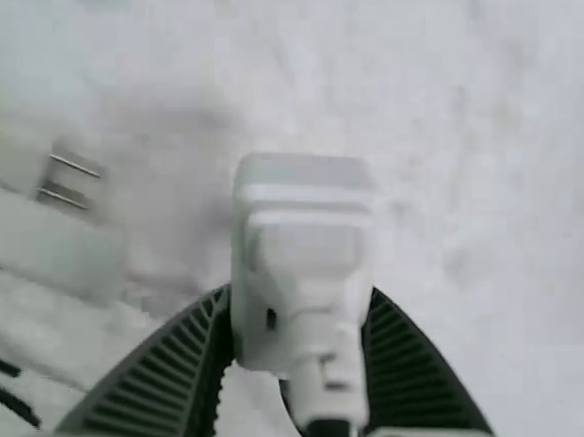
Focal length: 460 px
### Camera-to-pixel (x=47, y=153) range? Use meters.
approx. 0.13 meters

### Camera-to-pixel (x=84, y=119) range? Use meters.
approx. 0.13 meters

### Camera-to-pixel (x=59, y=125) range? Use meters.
approx. 0.13 meters

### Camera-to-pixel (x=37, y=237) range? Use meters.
approx. 0.15 meters

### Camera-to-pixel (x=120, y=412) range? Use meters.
approx. 0.08 meters

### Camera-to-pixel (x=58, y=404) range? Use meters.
approx. 0.19 meters

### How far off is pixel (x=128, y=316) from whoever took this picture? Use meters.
approx. 0.17 meters

